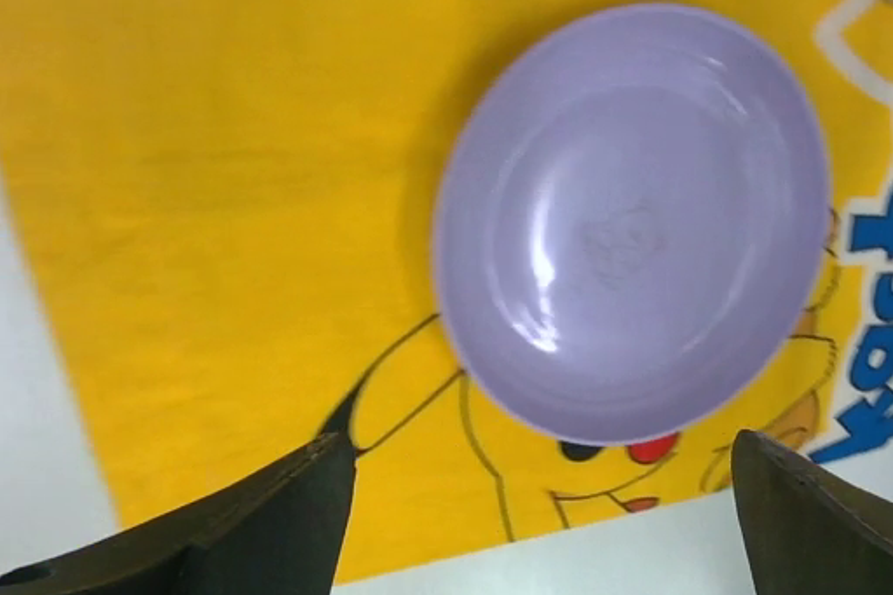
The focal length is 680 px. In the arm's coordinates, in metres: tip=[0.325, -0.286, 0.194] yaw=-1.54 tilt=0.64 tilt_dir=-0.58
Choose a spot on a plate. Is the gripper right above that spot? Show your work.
Plate: pixel (632, 225)
Where the gripper would land: (389, 281)
Offset right in the picture ~ 0.118 m
Offset up in the picture ~ 0.016 m
Picture right, in the arm's axes = (cos(yaw), sin(yaw)) = (cos(-1.54), sin(-1.54)) = (0.031, -1.000)
Picture up, in the arm's axes = (-sin(yaw), cos(yaw)) = (1.000, 0.031)
Move = offset right * picture right + offset up * picture up = 0.118 * (0.031, -1.000) + 0.016 * (1.000, 0.031) = (0.020, -0.118) m
Target = tip + move = (0.325, -0.286) + (0.020, -0.118) = (0.345, -0.404) m
Length of the move = sqrt(0.020**2 + (-0.118)**2) = 0.120 m
Lined up (within 0.02 m)? 0.120 >= 0.02, so no
